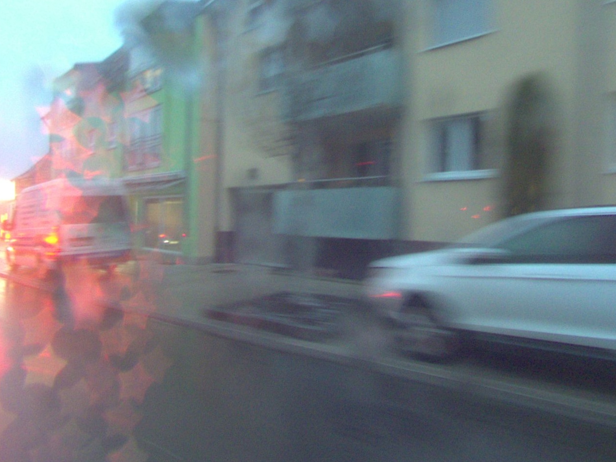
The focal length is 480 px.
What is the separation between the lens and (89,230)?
12.0m

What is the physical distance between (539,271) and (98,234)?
417 inches

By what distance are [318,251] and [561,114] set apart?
627cm

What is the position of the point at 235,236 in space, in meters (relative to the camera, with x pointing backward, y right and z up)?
(-15.56, -2.36, -0.18)

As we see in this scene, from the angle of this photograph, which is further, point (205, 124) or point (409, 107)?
point (205, 124)

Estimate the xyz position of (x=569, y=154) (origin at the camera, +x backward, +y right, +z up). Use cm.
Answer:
(-855, 449, 129)

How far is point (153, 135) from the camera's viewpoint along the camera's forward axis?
17.4 meters

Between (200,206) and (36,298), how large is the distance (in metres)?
5.26

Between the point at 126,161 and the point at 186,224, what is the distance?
17.7ft

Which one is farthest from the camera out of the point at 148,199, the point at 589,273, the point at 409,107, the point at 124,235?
the point at 148,199

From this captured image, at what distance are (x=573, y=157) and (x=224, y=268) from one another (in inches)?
376

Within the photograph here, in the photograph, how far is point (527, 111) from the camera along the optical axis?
8.29 metres

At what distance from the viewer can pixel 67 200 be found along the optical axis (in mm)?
11756

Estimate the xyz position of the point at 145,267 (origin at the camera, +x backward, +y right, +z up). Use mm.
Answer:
(-14994, -5102, -1126)

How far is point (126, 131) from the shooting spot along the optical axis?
18834mm

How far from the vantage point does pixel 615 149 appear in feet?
26.7

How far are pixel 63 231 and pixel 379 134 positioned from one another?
332 inches

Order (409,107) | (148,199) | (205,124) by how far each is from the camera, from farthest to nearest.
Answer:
(148,199)
(205,124)
(409,107)

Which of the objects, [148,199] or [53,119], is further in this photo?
[53,119]

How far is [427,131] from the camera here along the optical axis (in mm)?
10544

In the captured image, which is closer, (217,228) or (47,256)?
(47,256)

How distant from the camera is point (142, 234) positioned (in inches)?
505

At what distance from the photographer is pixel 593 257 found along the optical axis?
4.33 meters
